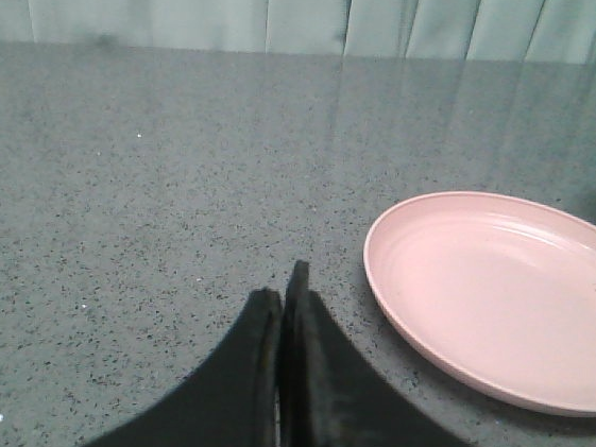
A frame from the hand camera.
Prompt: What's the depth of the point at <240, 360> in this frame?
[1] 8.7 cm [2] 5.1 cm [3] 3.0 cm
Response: [1] 8.7 cm

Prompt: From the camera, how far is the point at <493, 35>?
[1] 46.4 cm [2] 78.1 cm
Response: [2] 78.1 cm

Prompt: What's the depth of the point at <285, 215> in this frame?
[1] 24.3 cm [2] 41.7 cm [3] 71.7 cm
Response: [2] 41.7 cm

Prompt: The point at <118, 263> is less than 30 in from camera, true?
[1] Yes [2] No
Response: [1] Yes

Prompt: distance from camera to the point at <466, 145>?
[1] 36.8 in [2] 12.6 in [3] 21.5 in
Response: [3] 21.5 in

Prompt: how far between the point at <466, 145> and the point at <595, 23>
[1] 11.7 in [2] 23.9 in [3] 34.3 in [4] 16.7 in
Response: [4] 16.7 in

